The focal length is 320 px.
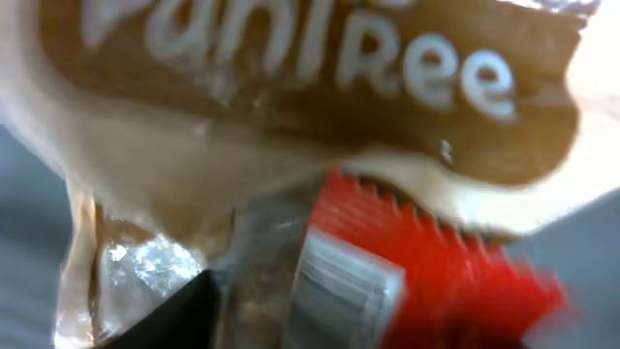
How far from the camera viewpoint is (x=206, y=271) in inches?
3.43

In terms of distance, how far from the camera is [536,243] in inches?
4.53

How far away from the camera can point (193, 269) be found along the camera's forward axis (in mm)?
105

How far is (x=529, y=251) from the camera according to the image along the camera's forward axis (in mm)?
116

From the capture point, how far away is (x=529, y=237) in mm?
115

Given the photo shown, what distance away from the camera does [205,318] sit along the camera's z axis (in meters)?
0.080
